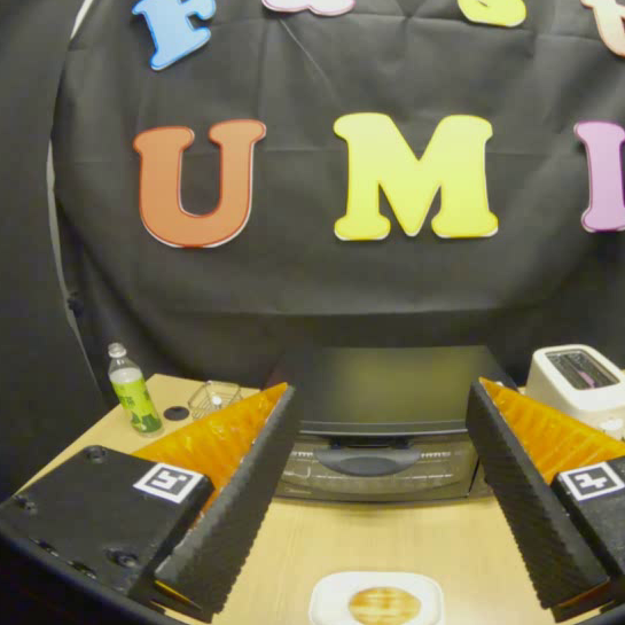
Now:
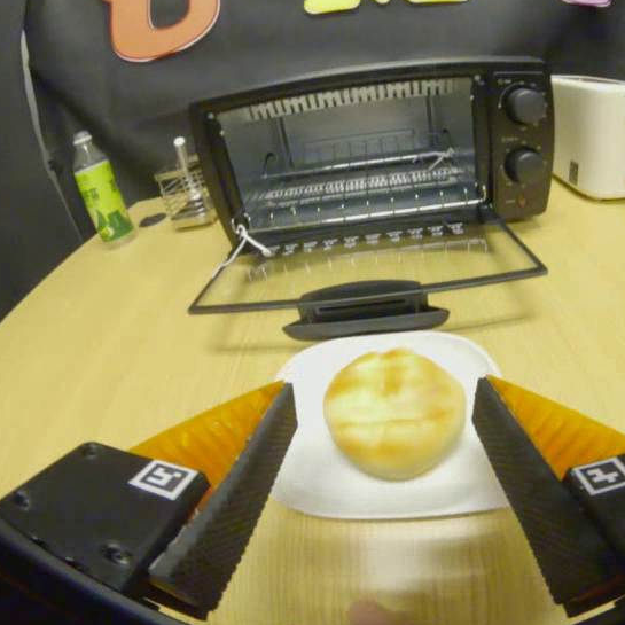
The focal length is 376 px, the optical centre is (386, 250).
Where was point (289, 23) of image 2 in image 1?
[318, 242]
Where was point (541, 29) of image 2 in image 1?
[559, 263]
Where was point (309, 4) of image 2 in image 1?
[339, 227]
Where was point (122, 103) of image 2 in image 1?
[146, 281]
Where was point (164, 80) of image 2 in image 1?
[189, 273]
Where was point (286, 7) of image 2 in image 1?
[316, 222]
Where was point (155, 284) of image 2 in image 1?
hidden
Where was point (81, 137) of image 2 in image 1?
[115, 351]
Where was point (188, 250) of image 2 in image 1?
hidden
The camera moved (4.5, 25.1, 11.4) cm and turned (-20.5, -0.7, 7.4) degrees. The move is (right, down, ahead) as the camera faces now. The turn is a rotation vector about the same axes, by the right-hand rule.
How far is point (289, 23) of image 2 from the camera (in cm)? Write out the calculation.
Match in image 1: (318, 242)
Lens distortion: too large to triangulate
Depth by eye: about 59.4 cm
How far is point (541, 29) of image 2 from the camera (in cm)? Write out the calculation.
Match in image 1: (559, 263)
Lens distortion: too large to triangulate
Depth by eye: about 62.1 cm
